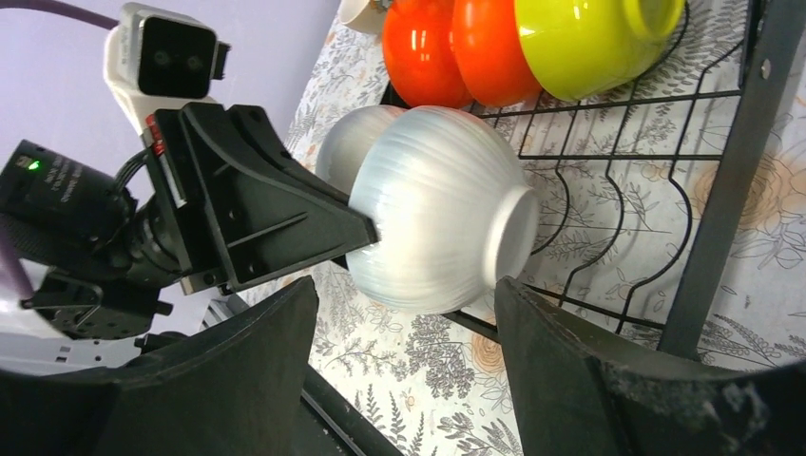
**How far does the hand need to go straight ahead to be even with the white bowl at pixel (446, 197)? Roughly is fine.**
46 millimetres

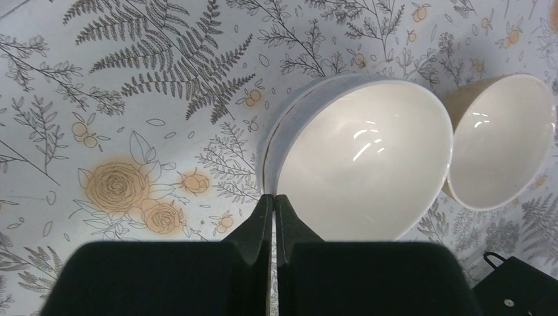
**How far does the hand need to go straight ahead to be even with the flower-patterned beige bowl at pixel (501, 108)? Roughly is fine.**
118 millimetres

